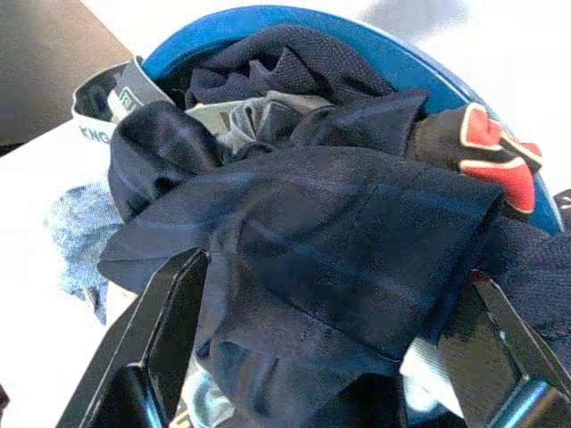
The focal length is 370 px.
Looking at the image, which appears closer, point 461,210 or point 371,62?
point 461,210

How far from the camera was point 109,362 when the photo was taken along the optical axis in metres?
0.068

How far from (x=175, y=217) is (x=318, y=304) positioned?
62 millimetres

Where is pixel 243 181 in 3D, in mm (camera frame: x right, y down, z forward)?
(-15, -10, 118)

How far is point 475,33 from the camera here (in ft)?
1.080

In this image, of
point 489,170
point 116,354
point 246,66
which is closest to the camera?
point 116,354

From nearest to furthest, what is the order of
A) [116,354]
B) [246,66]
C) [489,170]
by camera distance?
[116,354] < [489,170] < [246,66]

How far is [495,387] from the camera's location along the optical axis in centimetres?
7.5

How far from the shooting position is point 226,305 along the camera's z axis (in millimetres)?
116

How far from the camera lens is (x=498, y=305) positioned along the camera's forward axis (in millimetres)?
82

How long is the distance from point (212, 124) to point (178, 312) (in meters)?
0.097

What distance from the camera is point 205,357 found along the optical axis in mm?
142

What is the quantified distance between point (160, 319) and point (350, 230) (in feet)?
0.170

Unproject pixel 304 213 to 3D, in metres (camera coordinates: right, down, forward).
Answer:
(0.004, 0.000, 0.104)

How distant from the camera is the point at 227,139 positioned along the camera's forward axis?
14.8 centimetres

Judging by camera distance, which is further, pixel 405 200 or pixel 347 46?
pixel 347 46

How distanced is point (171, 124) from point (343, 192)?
0.082 meters

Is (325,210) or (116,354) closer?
(116,354)

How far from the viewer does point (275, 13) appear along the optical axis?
0.143 metres

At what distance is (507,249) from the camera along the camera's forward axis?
0.100m

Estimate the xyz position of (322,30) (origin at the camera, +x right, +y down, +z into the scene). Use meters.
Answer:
(0.012, -0.067, 0.135)

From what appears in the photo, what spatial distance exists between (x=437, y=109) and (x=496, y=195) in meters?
0.043

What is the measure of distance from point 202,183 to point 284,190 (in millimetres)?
35
